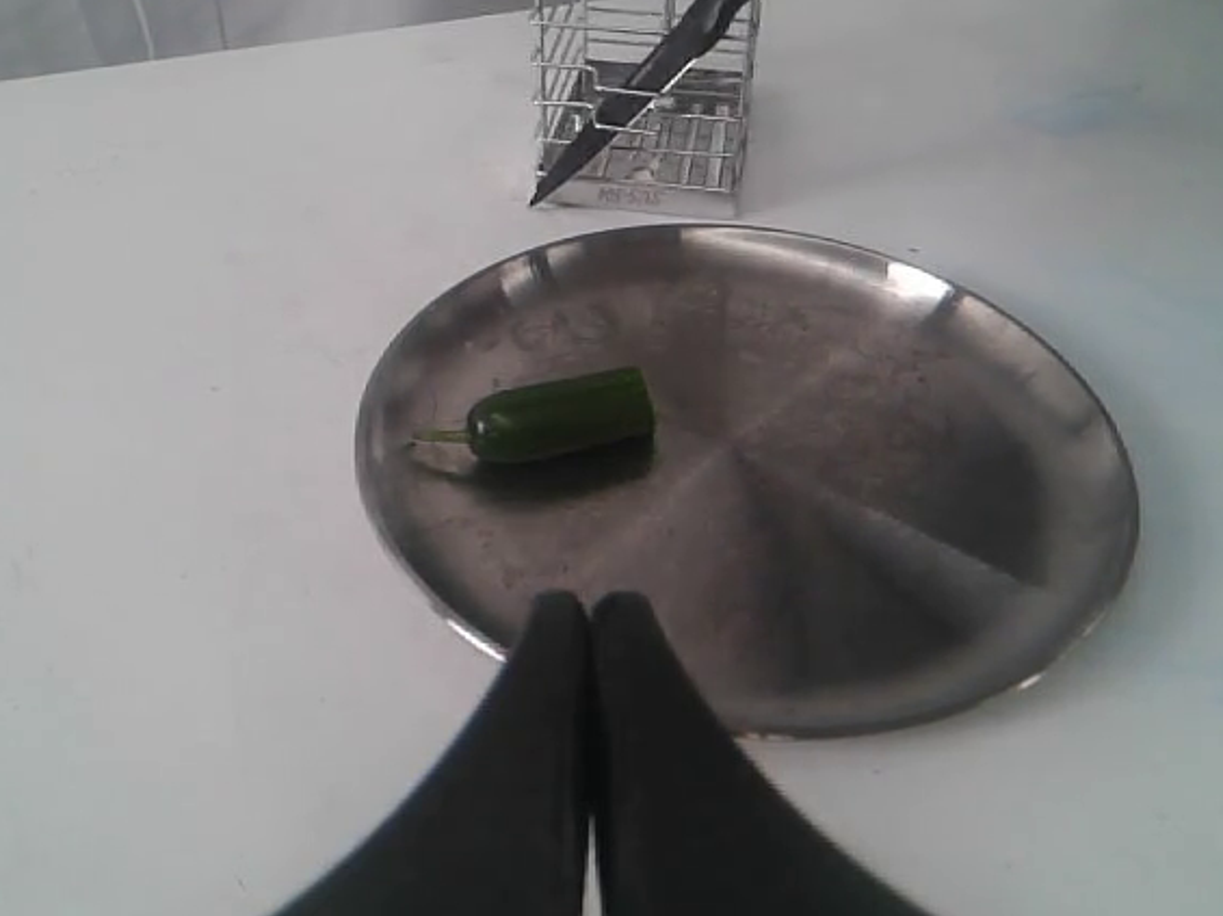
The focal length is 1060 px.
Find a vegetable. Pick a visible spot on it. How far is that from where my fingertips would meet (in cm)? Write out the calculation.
Where the fingertips would meet: pixel (589, 671), depth ~ 12.0 cm
Vegetable: pixel (561, 414), depth ~ 35.6 cm
Ahead = object depth - fingertip depth = 35.6 - 12.0 = 23.6 cm
Right of the fingertips ~ -0.6 cm
Down from the fingertips ~ -2.3 cm
Distance = sqrt(ahead**2 + right**2 + down**2) = sqrt(23.6**2 + (-0.6)**2 + (-2.3)**2) = 23.7 cm
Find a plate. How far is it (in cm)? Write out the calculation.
Position in the image: (860, 479)
Edge pixels: (384, 355), (1118, 592)
Size in the image = sqrt((1118 - 384)**2 + (592 - 355)**2) = 771 px
True size ~ 25.1 cm
Depth = focal length * true size / size in the image = 1060 * 25.1 / 771 = 34.5 cm
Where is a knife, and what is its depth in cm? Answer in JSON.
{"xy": [676, 50], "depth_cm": 47.2}
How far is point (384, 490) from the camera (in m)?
0.342
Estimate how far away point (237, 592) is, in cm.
32.2
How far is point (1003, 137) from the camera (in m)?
0.605
